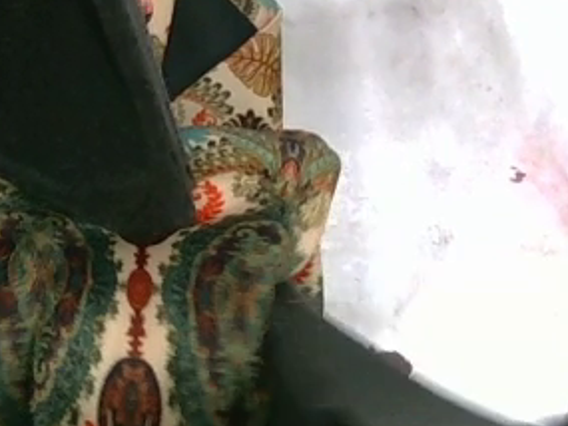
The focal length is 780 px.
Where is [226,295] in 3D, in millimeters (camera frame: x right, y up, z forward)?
(-9, -13, 122)

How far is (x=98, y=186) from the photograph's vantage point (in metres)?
0.116

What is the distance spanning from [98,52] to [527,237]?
0.106m

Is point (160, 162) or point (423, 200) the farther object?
point (423, 200)

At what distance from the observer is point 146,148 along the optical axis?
0.375 ft

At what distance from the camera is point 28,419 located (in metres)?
0.114

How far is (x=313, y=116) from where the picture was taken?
168mm

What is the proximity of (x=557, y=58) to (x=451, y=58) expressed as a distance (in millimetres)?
24

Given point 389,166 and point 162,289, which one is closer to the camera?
point 162,289

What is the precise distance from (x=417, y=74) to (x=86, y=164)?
3.40 inches

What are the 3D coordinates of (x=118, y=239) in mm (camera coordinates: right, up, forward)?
(-27, -4, 124)

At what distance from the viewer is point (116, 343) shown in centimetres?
11.7

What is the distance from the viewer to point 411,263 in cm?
16.6

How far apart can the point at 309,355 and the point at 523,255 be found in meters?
0.089

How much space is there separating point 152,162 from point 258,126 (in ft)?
0.139

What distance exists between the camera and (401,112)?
0.172 metres

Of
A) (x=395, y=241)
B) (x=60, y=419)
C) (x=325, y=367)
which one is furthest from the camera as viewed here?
(x=395, y=241)

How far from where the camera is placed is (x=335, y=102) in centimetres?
16.9

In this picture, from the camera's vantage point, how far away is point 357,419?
0.074 metres

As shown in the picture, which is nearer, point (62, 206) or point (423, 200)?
point (62, 206)

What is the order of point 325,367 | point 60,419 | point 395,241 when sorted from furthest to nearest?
point 395,241 → point 60,419 → point 325,367

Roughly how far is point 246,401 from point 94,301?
0.027m

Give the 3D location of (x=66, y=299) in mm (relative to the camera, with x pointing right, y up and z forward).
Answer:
(-34, -14, 118)
